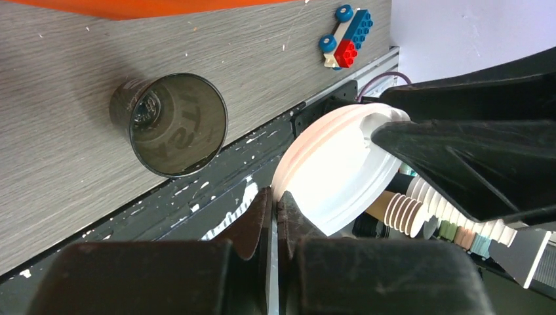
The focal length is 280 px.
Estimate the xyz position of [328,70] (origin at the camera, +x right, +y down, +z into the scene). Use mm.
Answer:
(92, -162, 516)

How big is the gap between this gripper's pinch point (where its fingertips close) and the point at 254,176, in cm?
30.3

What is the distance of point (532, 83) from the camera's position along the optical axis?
0.446ft

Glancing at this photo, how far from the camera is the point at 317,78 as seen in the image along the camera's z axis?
1.637 feet

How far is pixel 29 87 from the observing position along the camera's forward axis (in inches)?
8.98

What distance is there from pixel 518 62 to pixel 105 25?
0.308 metres

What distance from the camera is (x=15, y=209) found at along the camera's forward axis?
244mm

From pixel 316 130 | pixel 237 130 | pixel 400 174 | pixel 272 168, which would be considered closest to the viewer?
pixel 316 130

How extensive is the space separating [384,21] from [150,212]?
23.58 inches

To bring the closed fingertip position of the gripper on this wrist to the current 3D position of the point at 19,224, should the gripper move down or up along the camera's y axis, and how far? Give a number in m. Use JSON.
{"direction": "down", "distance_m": 0.040}

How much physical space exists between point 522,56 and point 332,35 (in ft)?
1.303

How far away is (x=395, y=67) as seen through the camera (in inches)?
28.16

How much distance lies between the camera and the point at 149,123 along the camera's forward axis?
305 millimetres

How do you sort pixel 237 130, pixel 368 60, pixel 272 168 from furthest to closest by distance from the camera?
pixel 368 60 → pixel 272 168 → pixel 237 130

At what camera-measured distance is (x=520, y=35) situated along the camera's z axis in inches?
20.87

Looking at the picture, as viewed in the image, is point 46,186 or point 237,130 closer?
point 46,186

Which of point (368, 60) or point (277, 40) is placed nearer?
point (277, 40)

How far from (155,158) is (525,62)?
26.5 centimetres

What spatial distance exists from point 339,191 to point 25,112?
25.9 cm

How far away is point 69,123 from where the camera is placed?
0.835 ft

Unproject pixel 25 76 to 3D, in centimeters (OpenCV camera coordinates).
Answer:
(-20.2, -6.6, 22.4)

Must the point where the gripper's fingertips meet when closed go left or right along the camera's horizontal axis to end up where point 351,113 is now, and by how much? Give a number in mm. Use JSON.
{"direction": "right", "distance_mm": 38}

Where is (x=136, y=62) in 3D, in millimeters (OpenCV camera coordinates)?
(-141, -96, 281)

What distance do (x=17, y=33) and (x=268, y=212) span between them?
0.827 ft

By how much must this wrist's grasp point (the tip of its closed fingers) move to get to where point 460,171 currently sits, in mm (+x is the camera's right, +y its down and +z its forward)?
(102, -11, 4)

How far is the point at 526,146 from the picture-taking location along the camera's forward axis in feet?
0.394

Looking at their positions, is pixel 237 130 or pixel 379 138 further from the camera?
pixel 237 130
